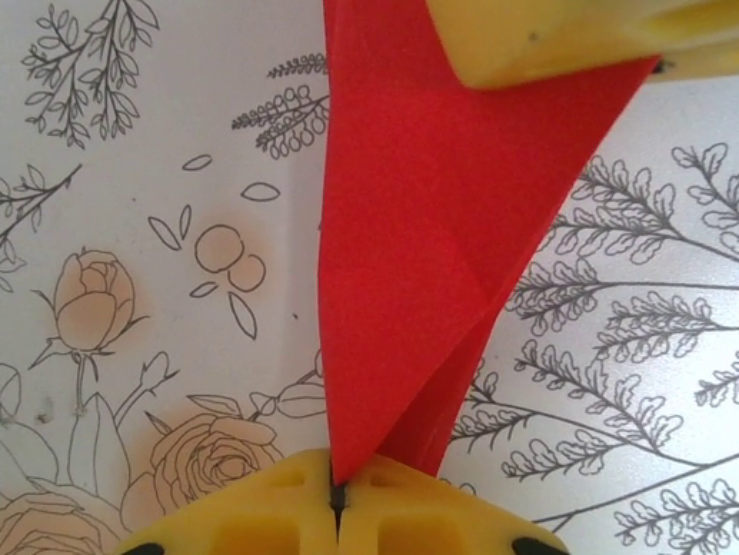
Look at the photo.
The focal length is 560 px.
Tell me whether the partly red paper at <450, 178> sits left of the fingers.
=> no
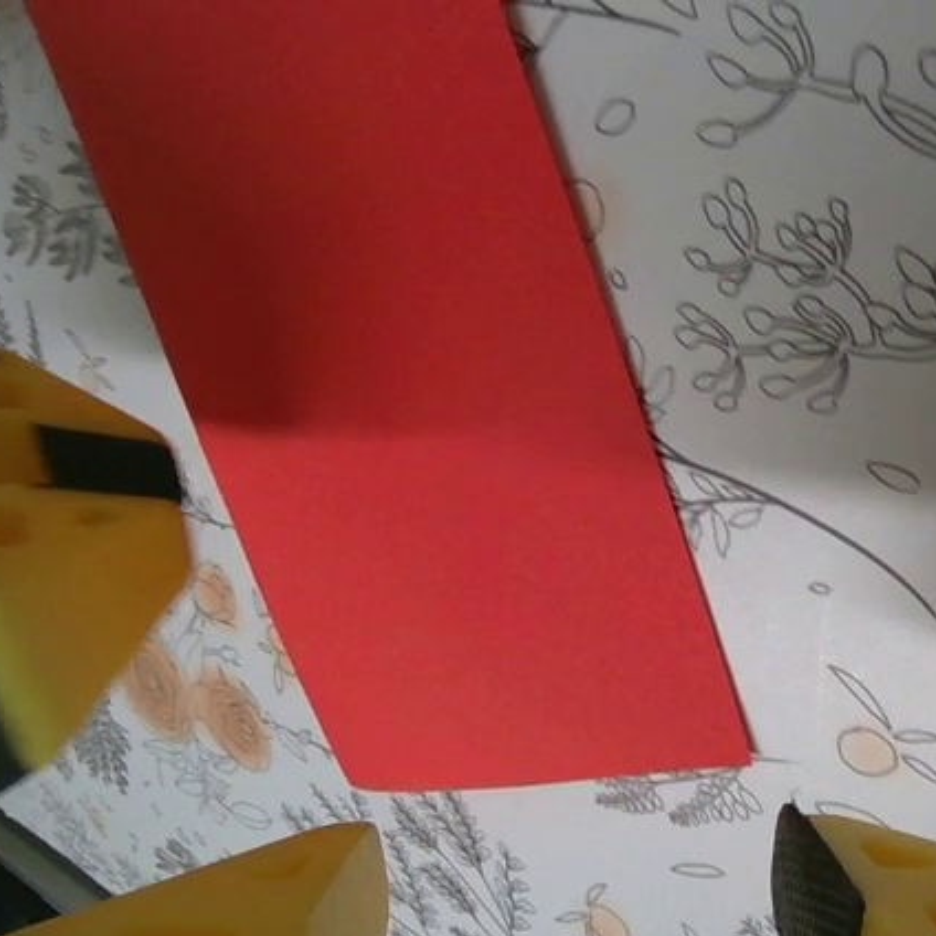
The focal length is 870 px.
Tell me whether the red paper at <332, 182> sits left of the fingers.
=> yes
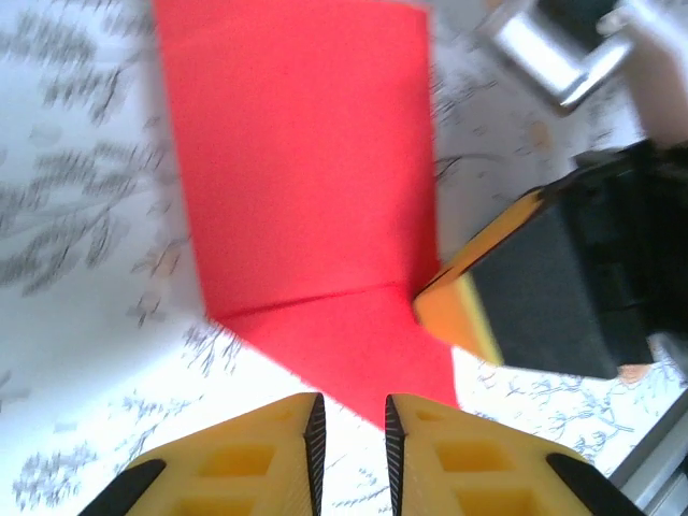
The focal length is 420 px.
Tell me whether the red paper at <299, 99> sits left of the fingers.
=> yes
